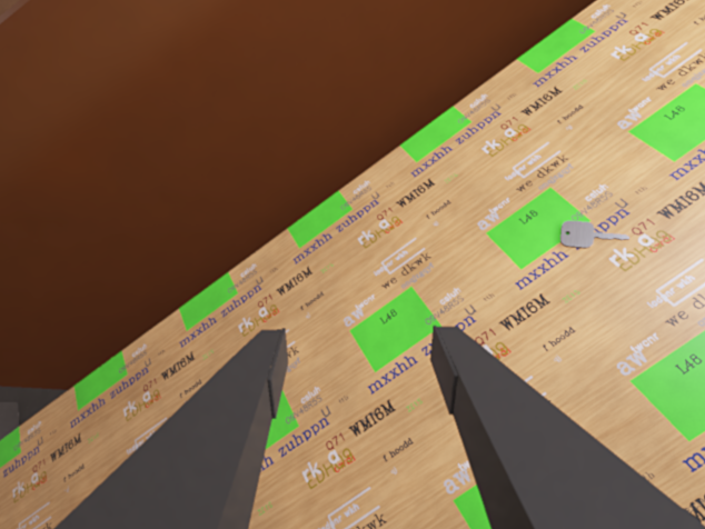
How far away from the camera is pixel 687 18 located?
1.268ft

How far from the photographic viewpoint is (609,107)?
0.38 meters

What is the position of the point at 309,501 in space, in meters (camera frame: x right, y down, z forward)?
(-0.039, 0.216, 0.333)

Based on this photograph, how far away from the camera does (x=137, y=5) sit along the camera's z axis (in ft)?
1.48

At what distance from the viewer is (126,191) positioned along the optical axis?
624mm

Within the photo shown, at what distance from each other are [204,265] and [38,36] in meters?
0.51

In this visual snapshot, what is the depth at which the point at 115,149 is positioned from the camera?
56.3cm

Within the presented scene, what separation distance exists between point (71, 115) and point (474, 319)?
0.58 metres

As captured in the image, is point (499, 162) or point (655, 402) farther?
point (499, 162)

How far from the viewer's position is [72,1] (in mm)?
419

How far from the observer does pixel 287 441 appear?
0.36 metres

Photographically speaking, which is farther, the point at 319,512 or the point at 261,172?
the point at 261,172

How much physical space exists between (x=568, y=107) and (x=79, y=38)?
578 mm

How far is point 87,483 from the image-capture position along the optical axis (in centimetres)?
41.2

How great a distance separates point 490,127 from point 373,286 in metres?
0.23

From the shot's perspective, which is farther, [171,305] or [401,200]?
[171,305]

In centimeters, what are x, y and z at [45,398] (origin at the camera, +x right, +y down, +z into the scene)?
(-126.6, 55.1, 150.7)
